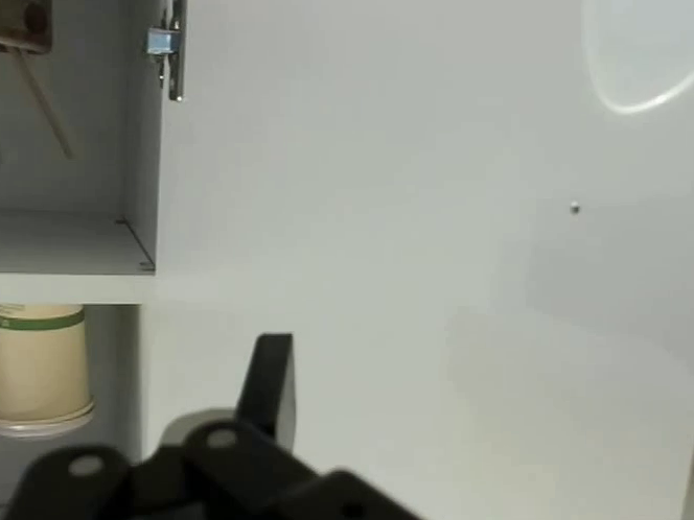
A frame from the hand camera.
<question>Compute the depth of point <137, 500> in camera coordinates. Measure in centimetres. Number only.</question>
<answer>11.0</answer>
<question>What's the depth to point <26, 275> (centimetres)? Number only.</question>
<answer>47.1</answer>
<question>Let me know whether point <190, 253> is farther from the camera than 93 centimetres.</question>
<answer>No</answer>
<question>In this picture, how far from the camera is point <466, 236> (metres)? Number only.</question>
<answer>0.196</answer>
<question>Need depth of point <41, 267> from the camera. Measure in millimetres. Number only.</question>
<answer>492</answer>
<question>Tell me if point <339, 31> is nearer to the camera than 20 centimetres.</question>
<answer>No</answer>
